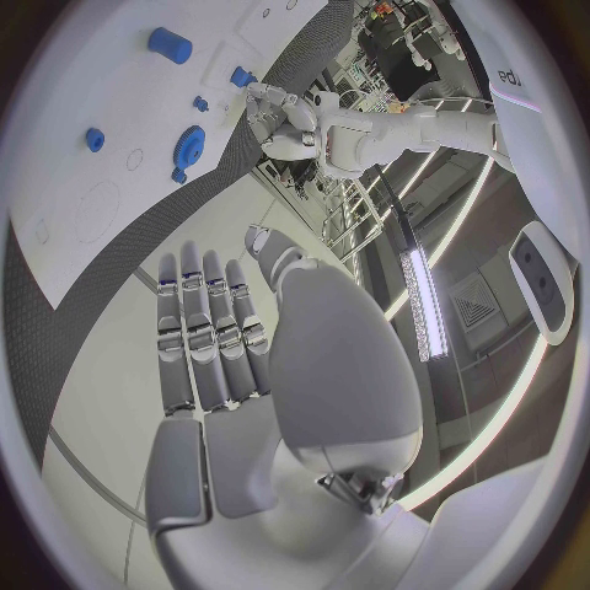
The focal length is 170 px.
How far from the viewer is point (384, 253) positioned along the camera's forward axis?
2181mm

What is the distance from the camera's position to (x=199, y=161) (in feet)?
0.825

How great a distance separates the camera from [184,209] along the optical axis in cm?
34.1

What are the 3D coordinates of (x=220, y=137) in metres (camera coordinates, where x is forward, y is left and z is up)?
(0.252, 0.134, 0.248)

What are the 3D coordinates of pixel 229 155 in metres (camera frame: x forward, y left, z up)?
(0.359, 0.156, 0.292)

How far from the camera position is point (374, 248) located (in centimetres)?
235.0

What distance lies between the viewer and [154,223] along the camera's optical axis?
0.245m

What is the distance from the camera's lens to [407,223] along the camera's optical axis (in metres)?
0.584

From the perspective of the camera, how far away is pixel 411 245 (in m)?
0.576

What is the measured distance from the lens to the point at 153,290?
70.5 centimetres

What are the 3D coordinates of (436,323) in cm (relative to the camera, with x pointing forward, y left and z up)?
(45.8, -54.1, -8.5)

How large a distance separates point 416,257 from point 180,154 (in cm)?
77.5

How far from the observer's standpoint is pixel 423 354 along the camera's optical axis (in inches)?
18.35
